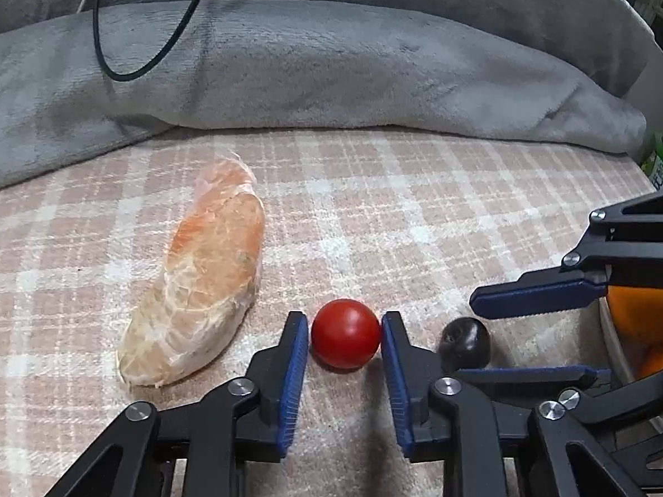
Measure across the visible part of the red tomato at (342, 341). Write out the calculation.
True size ≈ 2.5 cm
Edges: (332, 366), (359, 302)
Size in pixels = √((359 - 332)² + (366 - 302)²) = 69 px
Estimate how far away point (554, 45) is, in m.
0.265
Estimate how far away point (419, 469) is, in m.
0.103
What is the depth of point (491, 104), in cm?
24.5
